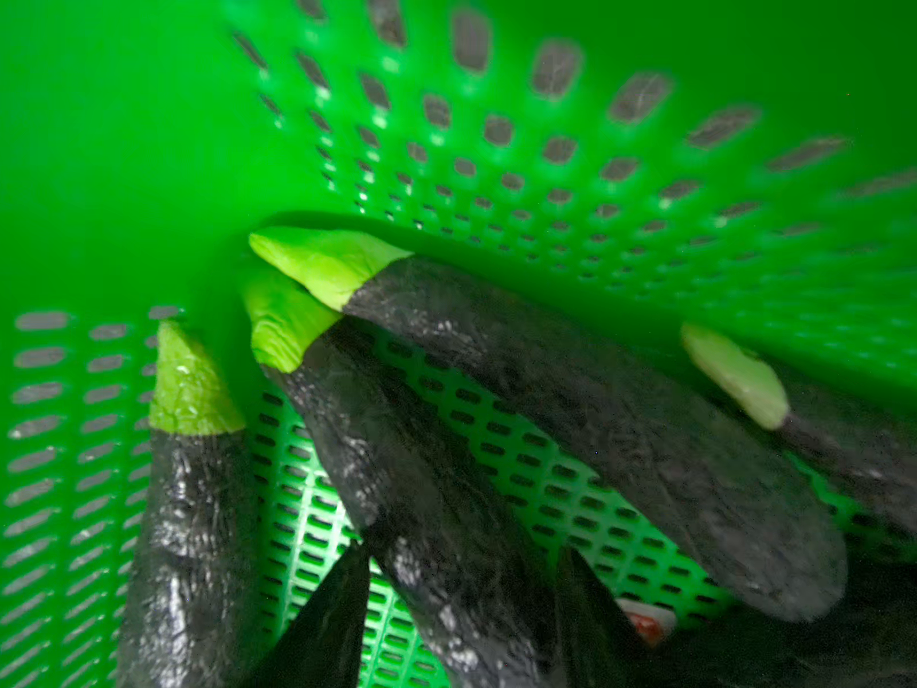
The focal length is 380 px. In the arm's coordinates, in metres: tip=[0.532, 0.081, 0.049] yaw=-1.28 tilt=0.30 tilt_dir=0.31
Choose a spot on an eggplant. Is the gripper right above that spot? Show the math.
Eggplant: pixel (415, 477)
Going straight down, the gripper lands at: (470, 564)
Error right in the image ≈ -0.013 m
Error up in the image ≈ 0.023 m
Image right, in the arm's axes = (cos(yaw), sin(yaw)) = (cos(-1.28), sin(-1.28)) = (0.287, -0.958)
Image up, in the arm's axes = (-sin(yaw), cos(yaw)) = (0.958, 0.287)
Move = error right * image right + error up * image up = -0.013 * (0.287, -0.958) + 0.023 * (0.958, 0.287) = (0.018, 0.019) m
Target = tip + move = (0.532, 0.081) + (0.018, 0.019) = (0.550, 0.100) m
Length of the move = sqrt(0.018^2 + 0.019^2) = 0.026 m
Lined up (within 0.02 m)? 0.026 >= 0.02, so no
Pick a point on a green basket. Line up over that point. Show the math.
Green basket: pixel (86, 148)
Going straight down, the gripper lands at: (470, 564)
Error right in the image ≈ -0.059 m
Error up in the image ≈ 0.082 m
Image right, in the arm's axes = (cos(yaw), sin(yaw)) = (cos(-1.28), sin(-1.28)) = (0.287, -0.958)
Image up, in the arm's axes = (-sin(yaw), cos(yaw)) = (0.958, 0.287)
Move = error right * image right + error up * image up = -0.059 * (0.287, -0.958) + 0.082 * (0.958, 0.287) = (0.062, 0.080) m
Target = tip + move = (0.532, 0.081) + (0.062, 0.080) = (0.594, 0.161) m
Length of the move = sqrt(0.062^2 + 0.080^2) = 0.101 m
Lined up before the move (within 0.02 m)? 0.101 >= 0.02, so no
